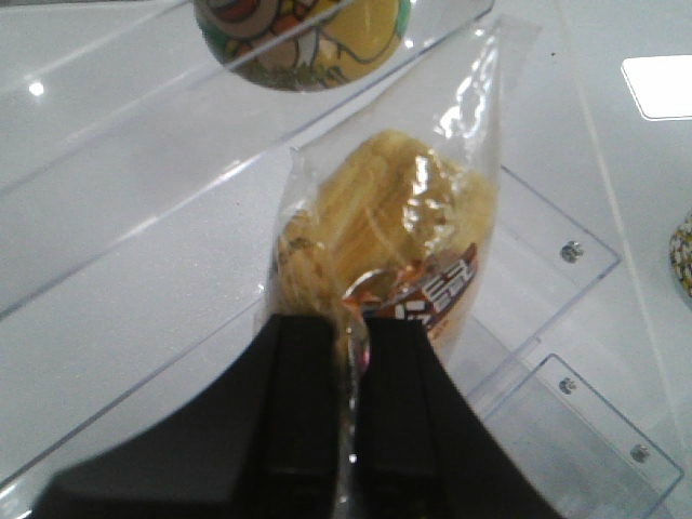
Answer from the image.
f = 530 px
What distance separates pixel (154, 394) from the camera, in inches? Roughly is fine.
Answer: 12
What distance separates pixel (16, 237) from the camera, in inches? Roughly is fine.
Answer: 14
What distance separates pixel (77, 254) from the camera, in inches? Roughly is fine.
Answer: 14
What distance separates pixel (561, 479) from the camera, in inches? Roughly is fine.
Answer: 11
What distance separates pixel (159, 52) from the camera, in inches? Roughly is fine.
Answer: 18
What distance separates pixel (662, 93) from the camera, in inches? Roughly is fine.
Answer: 17
